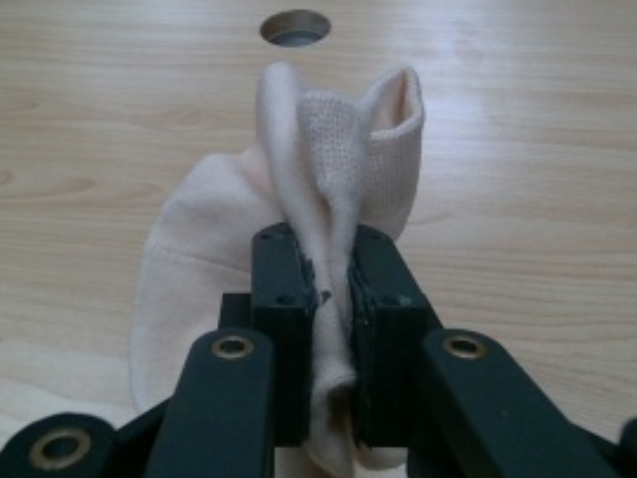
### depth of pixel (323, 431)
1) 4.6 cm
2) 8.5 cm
2) 8.5 cm

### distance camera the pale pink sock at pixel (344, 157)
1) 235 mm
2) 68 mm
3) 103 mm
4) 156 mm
3) 103 mm

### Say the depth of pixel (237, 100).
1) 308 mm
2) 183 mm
1) 308 mm

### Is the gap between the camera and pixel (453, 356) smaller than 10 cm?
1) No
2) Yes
2) Yes

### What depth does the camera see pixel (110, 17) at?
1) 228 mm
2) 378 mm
2) 378 mm

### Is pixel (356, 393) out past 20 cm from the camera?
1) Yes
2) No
2) No

